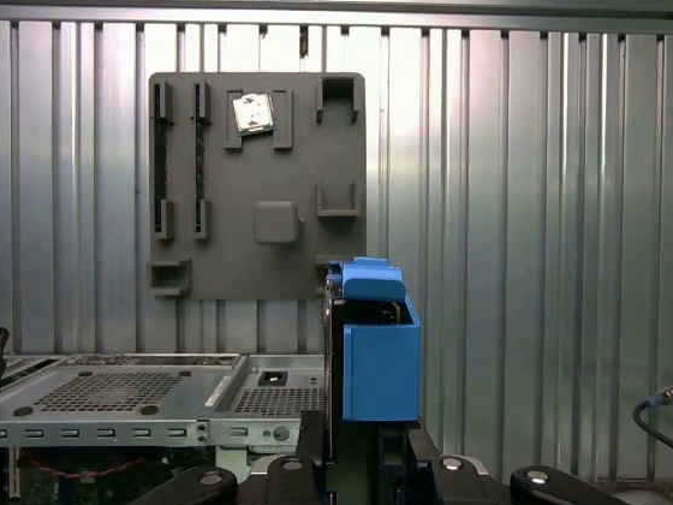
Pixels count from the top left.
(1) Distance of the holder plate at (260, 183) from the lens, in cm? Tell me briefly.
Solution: Looking through the camera, the holder plate at (260, 183) is about 45.7 centimetres away.
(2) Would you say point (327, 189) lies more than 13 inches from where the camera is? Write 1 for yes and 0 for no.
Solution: 1
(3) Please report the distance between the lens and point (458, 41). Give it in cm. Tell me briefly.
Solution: The depth of point (458, 41) is 46.8 centimetres.
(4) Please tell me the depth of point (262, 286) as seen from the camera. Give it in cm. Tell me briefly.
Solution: Point (262, 286) has a depth from the camera of 46.2 centimetres.
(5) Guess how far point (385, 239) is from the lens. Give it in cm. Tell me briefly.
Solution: Measured from the camera, point (385, 239) is 47.1 centimetres away.
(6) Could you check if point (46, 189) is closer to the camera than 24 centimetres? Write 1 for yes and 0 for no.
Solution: 0
